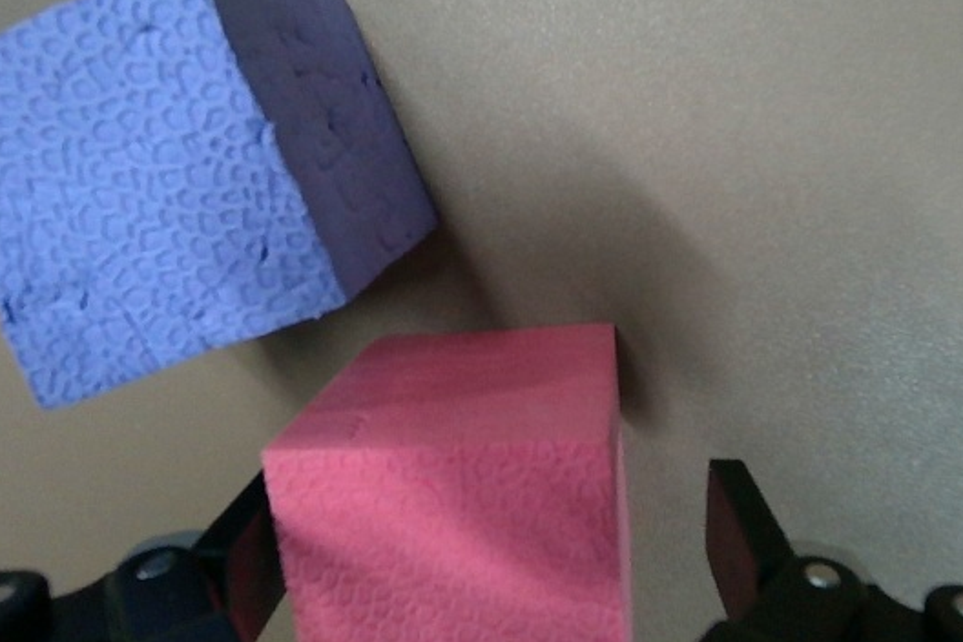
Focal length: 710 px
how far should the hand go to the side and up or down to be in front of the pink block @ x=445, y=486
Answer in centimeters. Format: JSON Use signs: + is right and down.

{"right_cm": -0.8, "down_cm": -2.4}

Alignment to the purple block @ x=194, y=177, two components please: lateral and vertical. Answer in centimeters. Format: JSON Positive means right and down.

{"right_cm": -4.5, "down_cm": -7.5}

